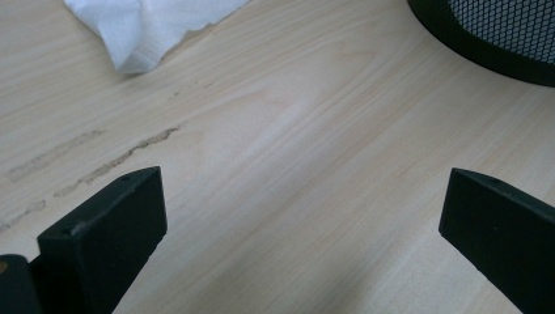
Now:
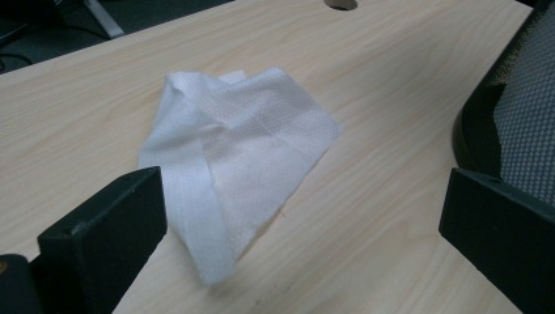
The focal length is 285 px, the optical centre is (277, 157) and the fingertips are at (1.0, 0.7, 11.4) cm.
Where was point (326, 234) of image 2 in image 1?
[256, 48]
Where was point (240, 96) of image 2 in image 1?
out of view
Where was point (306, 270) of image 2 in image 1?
[231, 72]
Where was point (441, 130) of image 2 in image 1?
out of view
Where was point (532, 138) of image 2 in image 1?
out of view
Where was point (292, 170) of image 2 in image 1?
[229, 1]
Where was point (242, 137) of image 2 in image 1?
out of view
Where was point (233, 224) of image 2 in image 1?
[156, 32]
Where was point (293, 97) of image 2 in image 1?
out of view
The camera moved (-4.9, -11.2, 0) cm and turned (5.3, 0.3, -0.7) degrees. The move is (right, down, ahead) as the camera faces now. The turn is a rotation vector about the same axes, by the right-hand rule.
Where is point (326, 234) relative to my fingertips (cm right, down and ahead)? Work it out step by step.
Match in image 1: (256, 48)
Lens distortion: small
Corrected for the turn = (256, 48) rotated by (-5.3, -0.3, 0.7) degrees = (256, 77)
Disparity in y = 77 − 234 = -157 px
Pixels from centre = 77 − 157 = -80 px
Depth = (focal length × move down − pixels from centre × move ahead) / disparity = (285 × (-11.2) − (-80) × 0) / (-157) = (-3192 − 0) / (-157) = -3192 / (-157) = 20.3 cm
Right of the camera = (x − centre x) × depth / focal length = (326 − 277) × 20.3 / 285 = 3.5 cm
Down from the camera = (y − centre y) × depth / focal length = (234 − 157) × 20.3 / 285 = 5.5 cm
Offset = (right, down, depth) − fingertips = (3.5, 5.5, 20.3) − (1.0, 0.7, 11.4) = (2.5, 4.8, 8.9) cm
Between the fingers? no
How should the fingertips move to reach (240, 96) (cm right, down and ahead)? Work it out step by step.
Match in image 1: out of view, so can't triangulate
Depth by eye ≈ 23.9 cm
Right of the camera = (x − centre x) × depth / focal length = (240 − 277) × 23.9 / 285 = -3.1 cm
Down from the camera = (y − centre y) × depth / focal length = (96 − 157) × 23.9 / 285 = -5.1 cm
Offset = (right, down, depth) − fingertips = (-3.1, -5.1, 23.9) − (1.0, 0.7, 11.4) = (-4.1, -5.8, 12.5) cm
Between the fingers? no
